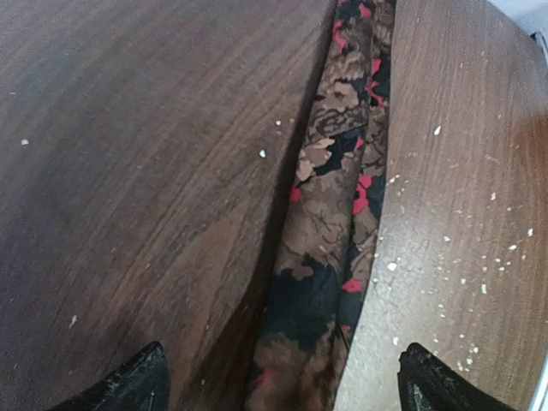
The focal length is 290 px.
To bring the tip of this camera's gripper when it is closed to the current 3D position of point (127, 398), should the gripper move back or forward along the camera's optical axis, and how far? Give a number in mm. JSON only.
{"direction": "back", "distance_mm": 30}

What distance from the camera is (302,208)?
0.132 m

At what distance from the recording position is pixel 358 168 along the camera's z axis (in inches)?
5.71

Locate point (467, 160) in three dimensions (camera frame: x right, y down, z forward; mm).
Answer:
(133, -38, 175)

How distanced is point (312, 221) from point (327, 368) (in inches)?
2.56

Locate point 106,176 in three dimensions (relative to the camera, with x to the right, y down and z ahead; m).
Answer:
(-0.091, -0.020, 0.132)

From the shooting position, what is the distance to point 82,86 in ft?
0.464

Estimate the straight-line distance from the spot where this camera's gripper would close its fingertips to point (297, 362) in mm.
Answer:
10

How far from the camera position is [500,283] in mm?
155

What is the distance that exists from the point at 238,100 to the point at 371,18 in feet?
0.417

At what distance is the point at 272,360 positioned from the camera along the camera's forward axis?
4.01 inches

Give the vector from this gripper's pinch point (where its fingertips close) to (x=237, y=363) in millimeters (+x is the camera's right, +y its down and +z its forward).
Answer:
(-21, 16, 28)

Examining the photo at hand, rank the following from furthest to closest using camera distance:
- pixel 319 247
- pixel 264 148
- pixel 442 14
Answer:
1. pixel 442 14
2. pixel 264 148
3. pixel 319 247

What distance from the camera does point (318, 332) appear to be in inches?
4.29

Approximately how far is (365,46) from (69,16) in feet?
0.775

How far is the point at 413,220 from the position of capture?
154 mm

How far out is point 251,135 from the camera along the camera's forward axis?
15.0cm

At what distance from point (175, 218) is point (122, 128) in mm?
63

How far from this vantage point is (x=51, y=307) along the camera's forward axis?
0.360 ft

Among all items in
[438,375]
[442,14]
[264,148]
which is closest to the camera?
[438,375]

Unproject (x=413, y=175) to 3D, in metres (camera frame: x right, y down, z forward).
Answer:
(0.081, -0.024, 0.162)

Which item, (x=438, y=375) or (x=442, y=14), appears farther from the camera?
(x=442, y=14)

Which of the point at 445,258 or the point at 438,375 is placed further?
the point at 445,258

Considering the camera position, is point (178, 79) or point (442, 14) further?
point (442, 14)

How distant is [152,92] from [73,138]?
0.179 ft

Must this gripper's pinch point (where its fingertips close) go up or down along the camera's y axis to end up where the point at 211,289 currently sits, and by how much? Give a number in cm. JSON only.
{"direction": "up", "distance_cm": 1.8}

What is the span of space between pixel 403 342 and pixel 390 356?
1.1 centimetres
